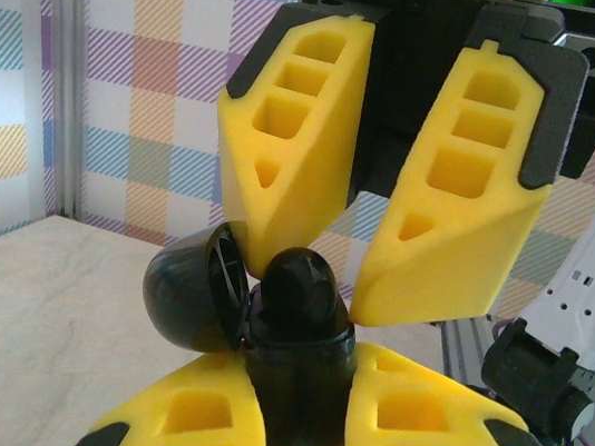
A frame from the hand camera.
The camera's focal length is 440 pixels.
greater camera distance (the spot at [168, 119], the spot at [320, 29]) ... the spot at [168, 119]
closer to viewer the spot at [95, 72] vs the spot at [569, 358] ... the spot at [569, 358]
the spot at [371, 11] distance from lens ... 111 mm
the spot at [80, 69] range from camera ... 780 mm
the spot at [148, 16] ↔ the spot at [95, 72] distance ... 149 mm
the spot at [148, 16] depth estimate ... 726 mm
